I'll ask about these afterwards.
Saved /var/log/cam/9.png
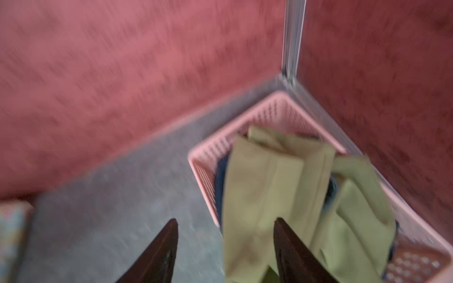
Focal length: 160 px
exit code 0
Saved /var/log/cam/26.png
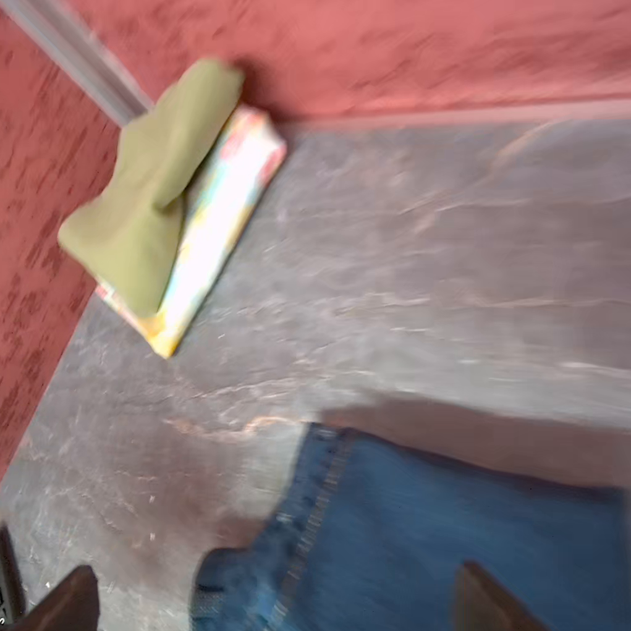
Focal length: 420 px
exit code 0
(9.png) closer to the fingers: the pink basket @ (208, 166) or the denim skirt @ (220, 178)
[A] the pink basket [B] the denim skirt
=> B
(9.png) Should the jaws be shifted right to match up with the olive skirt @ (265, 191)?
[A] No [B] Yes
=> B
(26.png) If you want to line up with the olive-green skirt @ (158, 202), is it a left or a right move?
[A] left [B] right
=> A
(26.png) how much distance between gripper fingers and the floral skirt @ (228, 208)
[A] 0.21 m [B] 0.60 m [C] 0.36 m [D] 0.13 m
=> C
